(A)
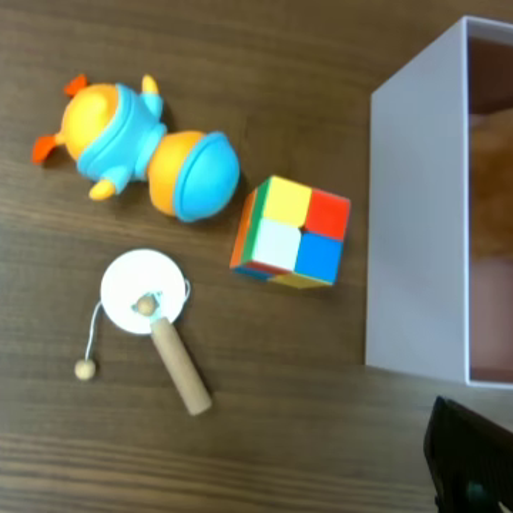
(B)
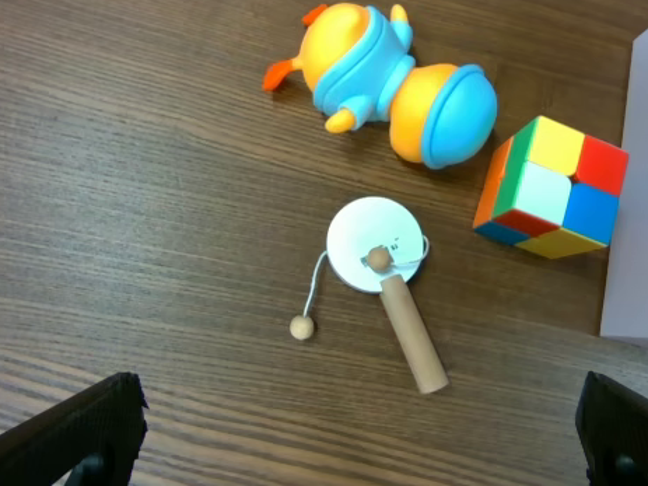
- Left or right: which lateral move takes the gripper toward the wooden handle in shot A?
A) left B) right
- A)
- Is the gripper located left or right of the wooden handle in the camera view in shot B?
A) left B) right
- A)
